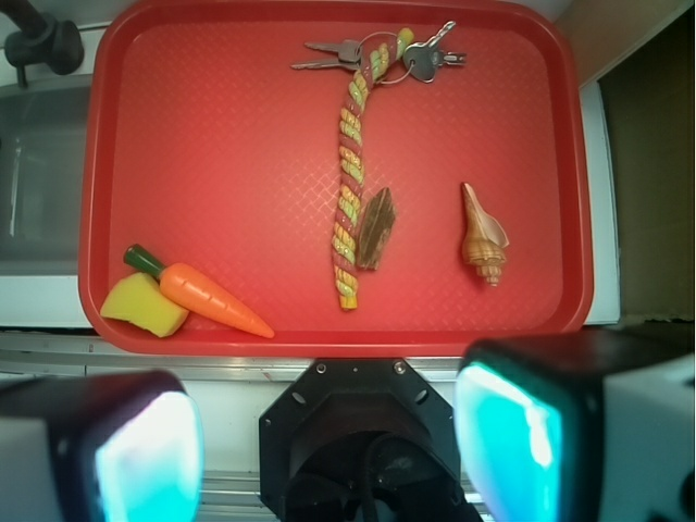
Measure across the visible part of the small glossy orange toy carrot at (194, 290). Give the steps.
Physical size ≈ 12.6 cm
Edges: (123, 255), (271, 328)
Size in the image = sqrt((271 - 123)^2 + (328 - 255)^2) = 165 px
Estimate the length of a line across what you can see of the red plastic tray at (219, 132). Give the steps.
Physical size ≈ 41.0 cm
Edges: (84, 178), (584, 178)
Size in the image = 584 - 84 = 500 px
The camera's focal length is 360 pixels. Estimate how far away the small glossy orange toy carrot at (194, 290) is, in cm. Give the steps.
Depth = focal length * physical size / size in the image = 360 * 12.6 / 165 = 27.5 cm
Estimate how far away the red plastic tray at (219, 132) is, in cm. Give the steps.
Depth = focal length * physical size / size in the image = 360 * 41.0 / 500 = 29.5 cm
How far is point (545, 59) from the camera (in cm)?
30.9
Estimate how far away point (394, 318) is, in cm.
29.1
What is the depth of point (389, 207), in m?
0.285
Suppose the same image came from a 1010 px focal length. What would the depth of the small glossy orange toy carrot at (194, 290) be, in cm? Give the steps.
Depth = focal length * physical size / size in the image = 1010 * 12.6 / 165 = 77.1 cm
